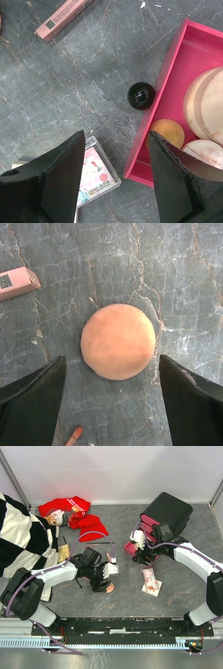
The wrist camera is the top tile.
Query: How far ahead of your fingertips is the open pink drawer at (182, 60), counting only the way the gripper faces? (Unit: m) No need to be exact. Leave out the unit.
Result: 0.11
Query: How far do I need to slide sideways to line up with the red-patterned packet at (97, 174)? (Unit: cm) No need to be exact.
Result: left: 2
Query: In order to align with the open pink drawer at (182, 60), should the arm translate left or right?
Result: right
